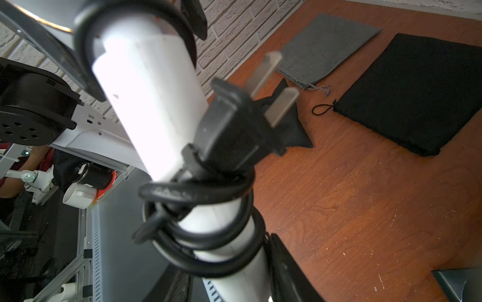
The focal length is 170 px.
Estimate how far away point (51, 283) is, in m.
0.554
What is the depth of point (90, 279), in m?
0.564
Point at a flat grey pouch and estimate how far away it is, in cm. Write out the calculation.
Position in the image: (325, 47)
Edge pixels: (295, 83), (347, 19)
Span in the image = √((347 - 295)² + (83 - 19)²) = 82 px
Actual span ≈ 24.4 cm
Depth = focal length · actual span / span in the image = 170 · 24.4 / 82 = 50.6 cm
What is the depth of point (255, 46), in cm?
74.0
